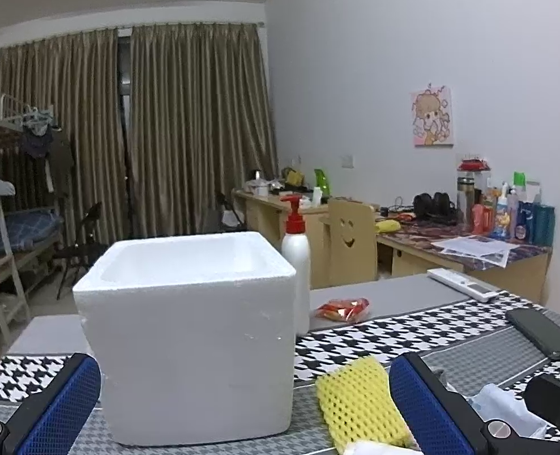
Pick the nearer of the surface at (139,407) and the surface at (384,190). surface at (139,407)
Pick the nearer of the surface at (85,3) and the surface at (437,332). surface at (437,332)
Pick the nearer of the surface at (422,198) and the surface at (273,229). surface at (422,198)
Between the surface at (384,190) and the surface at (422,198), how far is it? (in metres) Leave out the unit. 0.64
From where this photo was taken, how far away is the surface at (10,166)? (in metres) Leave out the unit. 3.06
